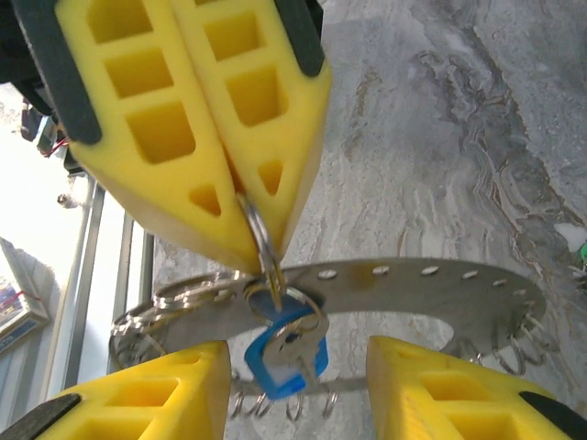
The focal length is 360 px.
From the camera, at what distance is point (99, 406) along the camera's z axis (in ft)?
0.203

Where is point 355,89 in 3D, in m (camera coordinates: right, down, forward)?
(0.058, -0.126, 0.342)

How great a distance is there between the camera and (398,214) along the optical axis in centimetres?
26.4

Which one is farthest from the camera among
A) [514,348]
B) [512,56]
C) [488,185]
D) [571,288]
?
[512,56]

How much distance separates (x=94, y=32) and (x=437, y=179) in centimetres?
25.7

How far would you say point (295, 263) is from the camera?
0.253 metres

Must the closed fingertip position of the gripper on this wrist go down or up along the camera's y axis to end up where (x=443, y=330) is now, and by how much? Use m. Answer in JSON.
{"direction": "down", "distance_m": 0.031}

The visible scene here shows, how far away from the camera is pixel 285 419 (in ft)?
0.663

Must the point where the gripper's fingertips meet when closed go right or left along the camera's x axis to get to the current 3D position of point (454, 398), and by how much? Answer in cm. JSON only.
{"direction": "right", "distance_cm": 3.1}

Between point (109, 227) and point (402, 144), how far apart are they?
0.252 metres

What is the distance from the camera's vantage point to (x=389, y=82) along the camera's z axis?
0.342m

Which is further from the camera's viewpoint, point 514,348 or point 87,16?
point 514,348

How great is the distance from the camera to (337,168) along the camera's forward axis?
0.966ft

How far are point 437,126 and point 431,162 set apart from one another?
0.042 meters

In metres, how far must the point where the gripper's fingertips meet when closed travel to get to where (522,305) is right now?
0.066

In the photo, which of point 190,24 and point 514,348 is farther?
point 514,348

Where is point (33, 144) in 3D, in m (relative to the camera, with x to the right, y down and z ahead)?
(-0.265, -0.077, 0.359)

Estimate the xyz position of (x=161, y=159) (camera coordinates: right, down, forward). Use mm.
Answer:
(-27, -12, 72)

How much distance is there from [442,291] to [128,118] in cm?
8.2

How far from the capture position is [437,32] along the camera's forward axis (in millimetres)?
374

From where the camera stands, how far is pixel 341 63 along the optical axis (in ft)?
1.203

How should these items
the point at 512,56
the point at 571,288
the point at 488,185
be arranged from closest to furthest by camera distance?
the point at 571,288
the point at 488,185
the point at 512,56

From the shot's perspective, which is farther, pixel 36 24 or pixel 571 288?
pixel 571 288

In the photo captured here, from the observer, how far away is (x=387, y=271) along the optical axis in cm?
8.5

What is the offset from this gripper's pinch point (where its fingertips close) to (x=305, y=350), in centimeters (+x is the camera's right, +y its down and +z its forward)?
(0.2, 0.2, 0.8)

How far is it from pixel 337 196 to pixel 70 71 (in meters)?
0.229
